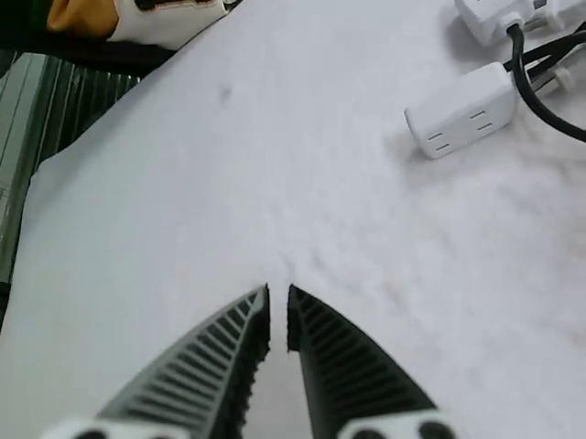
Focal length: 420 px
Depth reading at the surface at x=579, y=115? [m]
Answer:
Approx. 0.169 m.
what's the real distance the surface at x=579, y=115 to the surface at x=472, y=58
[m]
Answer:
Approx. 0.057 m.
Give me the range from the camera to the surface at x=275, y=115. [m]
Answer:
Approx. 0.266 m.
